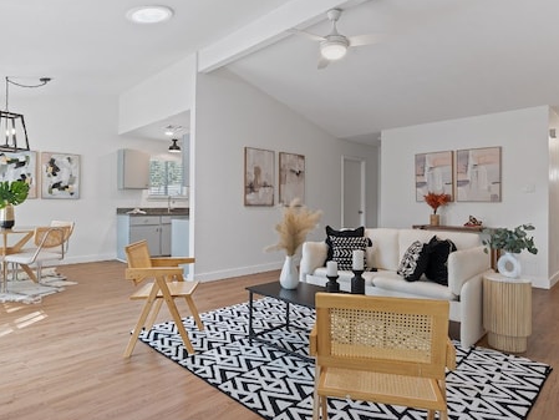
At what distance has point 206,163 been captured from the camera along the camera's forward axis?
5298 mm

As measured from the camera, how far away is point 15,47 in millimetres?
3776

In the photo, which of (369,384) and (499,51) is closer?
(369,384)

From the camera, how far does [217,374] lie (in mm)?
2523

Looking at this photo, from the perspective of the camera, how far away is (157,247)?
7.19 metres

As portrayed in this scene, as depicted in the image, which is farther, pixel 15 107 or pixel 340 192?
pixel 340 192

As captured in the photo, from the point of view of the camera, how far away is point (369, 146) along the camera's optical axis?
8.30 m

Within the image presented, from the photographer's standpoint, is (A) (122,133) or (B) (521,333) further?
(A) (122,133)

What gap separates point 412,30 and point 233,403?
376 cm

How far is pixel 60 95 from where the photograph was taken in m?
6.25

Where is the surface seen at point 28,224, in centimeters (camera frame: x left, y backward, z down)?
(400, -620, 23)

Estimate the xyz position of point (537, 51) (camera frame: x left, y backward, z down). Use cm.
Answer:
(-263, -397, -162)

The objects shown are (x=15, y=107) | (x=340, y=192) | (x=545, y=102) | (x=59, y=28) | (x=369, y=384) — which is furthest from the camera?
(x=340, y=192)

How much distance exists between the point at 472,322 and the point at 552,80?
3.24m

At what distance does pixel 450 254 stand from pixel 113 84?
538 cm

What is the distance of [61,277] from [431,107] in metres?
5.82

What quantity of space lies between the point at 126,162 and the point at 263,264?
3162 millimetres

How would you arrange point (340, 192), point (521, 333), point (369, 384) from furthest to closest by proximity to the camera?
point (340, 192) > point (521, 333) > point (369, 384)

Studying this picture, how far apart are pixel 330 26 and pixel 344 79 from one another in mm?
1232

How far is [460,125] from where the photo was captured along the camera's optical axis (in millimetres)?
5880

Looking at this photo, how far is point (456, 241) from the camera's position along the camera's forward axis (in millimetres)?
3570

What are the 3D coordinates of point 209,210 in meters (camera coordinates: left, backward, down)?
(0.96, -5.34, 0.00)

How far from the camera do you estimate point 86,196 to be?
6.79m
